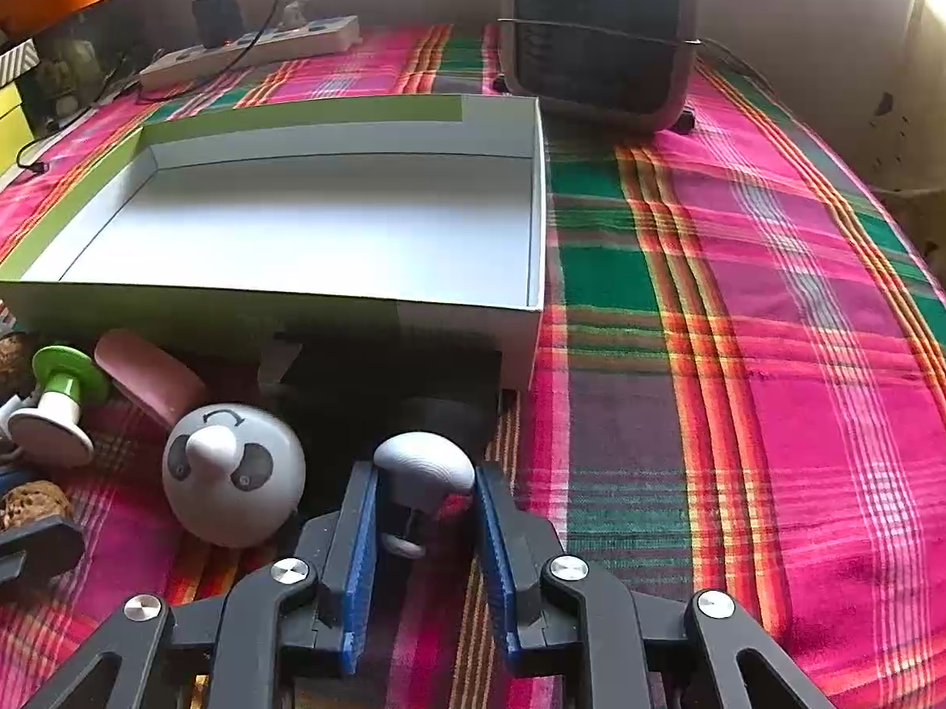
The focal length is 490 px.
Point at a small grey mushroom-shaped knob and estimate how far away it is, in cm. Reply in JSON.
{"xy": [426, 465], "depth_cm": 11.2}
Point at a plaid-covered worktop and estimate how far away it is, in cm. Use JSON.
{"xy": [783, 339], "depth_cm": 15.1}
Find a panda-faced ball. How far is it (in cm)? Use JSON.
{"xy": [233, 473], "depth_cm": 11.6}
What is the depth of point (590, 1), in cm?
20.3
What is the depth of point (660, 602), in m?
0.071
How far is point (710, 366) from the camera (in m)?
0.147
